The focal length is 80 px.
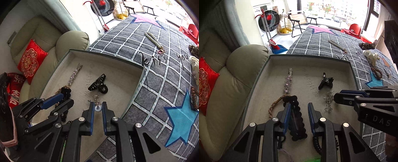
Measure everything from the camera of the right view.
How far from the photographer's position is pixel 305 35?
30.6 centimetres

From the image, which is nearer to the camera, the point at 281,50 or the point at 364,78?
the point at 364,78

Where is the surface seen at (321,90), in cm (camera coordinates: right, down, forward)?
(4.6, 1.1, 15.6)

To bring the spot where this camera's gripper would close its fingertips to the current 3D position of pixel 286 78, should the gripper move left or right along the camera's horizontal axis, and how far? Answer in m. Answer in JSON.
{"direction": "left", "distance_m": 0.029}

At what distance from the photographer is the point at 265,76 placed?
0.554ft

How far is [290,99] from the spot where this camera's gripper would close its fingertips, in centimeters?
1.9

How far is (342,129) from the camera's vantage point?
0.205 feet

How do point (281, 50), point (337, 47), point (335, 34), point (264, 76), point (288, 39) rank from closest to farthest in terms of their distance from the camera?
1. point (264, 76)
2. point (337, 47)
3. point (335, 34)
4. point (281, 50)
5. point (288, 39)

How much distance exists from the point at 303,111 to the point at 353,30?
6.453 ft

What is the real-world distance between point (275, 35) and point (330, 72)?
6.219ft

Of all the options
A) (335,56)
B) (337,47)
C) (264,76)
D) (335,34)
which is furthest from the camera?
(335,34)

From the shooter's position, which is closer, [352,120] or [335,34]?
[352,120]

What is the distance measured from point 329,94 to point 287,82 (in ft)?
0.302

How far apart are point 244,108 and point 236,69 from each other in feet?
0.712

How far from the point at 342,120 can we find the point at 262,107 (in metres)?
0.165

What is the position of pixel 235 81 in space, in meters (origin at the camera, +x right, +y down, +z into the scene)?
(-0.321, -0.017, 0.285)

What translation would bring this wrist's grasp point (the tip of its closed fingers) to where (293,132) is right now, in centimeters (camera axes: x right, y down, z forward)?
(-0.9, 4.1, -2.3)

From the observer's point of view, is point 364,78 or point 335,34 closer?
point 364,78

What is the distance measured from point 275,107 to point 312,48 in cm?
22.0

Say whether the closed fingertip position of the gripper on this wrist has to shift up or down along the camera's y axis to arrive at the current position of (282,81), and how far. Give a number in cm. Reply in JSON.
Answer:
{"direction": "up", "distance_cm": 4.4}

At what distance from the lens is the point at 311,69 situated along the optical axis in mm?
183

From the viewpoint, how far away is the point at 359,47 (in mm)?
270

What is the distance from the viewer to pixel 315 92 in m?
0.155

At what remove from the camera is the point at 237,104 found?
28.1cm

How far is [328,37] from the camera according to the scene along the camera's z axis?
0.988 feet

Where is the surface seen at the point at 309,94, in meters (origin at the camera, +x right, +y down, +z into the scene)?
(0.019, 0.019, 0.153)

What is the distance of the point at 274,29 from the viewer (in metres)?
1.371
